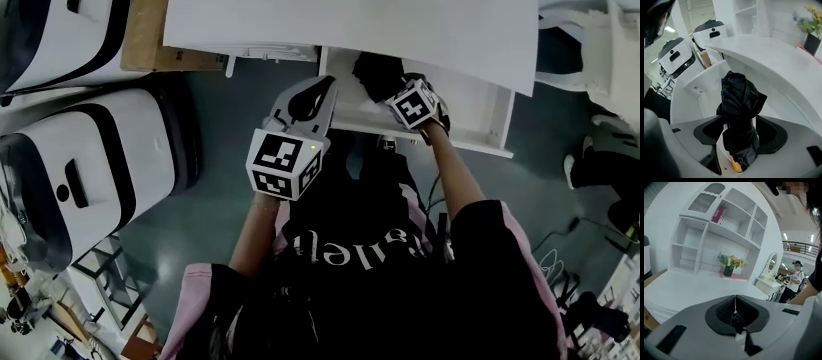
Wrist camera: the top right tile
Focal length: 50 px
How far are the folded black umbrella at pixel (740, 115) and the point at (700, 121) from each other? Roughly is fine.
7 cm

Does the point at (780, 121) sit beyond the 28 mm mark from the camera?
yes

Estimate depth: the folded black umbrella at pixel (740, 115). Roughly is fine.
9 cm

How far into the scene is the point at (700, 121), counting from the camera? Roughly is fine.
7 cm

